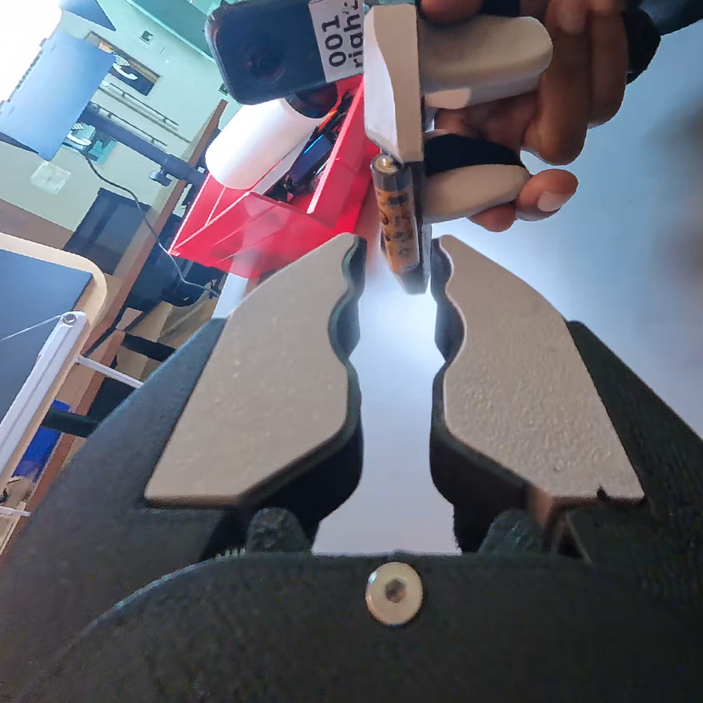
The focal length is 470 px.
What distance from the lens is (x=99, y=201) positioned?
8.369 feet

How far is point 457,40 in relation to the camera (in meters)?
0.128

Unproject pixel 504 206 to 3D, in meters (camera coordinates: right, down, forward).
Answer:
(0.060, -0.057, 0.171)

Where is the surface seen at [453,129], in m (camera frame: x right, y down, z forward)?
(0.045, -0.098, 0.188)

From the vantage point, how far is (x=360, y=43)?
8.51 inches

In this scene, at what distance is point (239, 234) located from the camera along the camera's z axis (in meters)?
0.476

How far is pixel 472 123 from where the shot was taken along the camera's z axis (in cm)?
18.5

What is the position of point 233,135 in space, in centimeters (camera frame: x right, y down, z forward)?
(-13.8, -25.7, 53.1)

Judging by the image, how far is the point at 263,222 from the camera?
0.429 metres

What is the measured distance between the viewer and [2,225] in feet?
14.870

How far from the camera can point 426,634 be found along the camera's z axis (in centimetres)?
5.2

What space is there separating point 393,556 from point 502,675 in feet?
0.048

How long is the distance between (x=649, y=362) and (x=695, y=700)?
0.153m

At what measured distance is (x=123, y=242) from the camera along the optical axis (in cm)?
258.2
